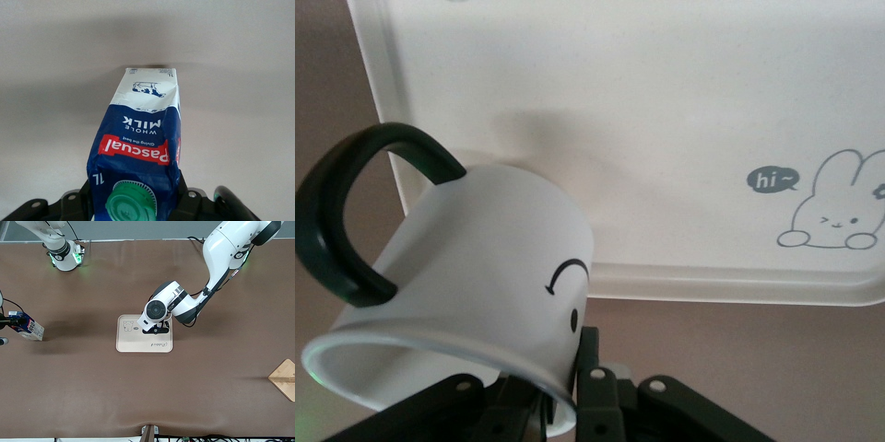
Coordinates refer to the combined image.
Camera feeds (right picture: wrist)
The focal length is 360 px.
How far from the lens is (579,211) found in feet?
0.584

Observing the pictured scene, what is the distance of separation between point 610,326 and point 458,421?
6.23 inches

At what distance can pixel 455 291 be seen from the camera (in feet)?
0.365

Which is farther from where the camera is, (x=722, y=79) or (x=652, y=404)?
(x=722, y=79)

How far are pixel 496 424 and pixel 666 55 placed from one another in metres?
0.159

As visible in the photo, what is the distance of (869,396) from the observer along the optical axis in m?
0.292

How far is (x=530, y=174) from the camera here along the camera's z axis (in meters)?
0.162

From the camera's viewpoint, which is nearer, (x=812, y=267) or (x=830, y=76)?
(x=830, y=76)

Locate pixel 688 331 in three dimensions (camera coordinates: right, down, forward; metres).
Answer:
(0.069, 0.076, 0.256)

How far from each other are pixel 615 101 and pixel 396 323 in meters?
0.133

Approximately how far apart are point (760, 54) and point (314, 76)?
212 mm

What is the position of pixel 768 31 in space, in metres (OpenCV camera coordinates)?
(0.078, -0.086, 0.158)

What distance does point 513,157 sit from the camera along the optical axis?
19.0 centimetres

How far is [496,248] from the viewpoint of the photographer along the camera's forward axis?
0.128 metres

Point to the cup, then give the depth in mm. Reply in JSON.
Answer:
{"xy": [480, 277], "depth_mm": 117}

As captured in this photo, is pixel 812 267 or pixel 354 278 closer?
pixel 354 278

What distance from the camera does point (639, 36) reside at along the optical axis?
0.159m

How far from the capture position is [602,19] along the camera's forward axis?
15.6cm
